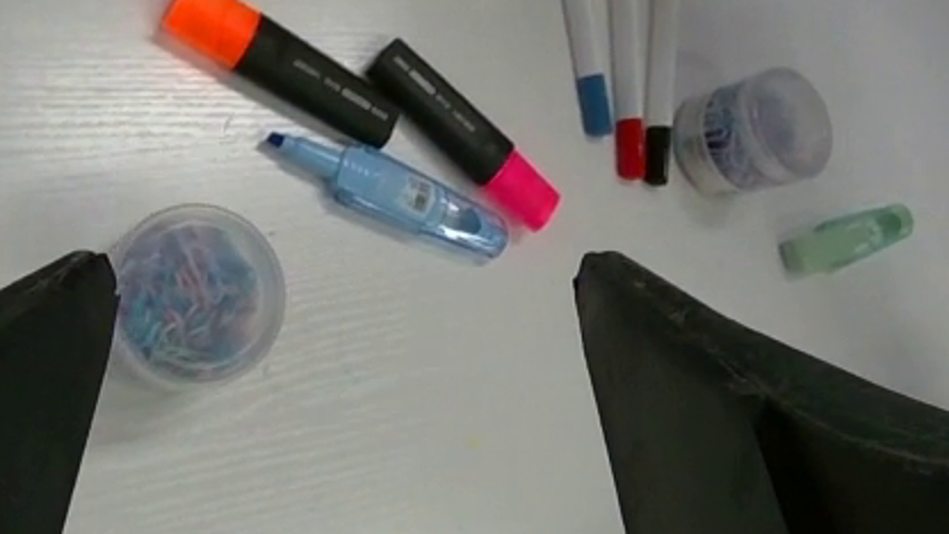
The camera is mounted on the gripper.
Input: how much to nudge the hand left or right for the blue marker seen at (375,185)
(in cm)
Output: 0.5 cm to the right
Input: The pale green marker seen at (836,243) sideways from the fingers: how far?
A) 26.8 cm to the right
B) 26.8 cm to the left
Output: A
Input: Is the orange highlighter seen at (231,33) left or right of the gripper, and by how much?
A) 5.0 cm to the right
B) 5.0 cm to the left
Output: B
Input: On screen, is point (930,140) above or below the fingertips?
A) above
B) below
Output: A
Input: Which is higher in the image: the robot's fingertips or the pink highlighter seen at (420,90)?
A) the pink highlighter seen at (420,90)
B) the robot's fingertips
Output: A
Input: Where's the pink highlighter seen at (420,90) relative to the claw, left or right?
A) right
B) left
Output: A
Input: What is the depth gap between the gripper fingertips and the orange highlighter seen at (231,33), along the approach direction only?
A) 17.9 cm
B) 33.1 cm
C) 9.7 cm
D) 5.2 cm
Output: A
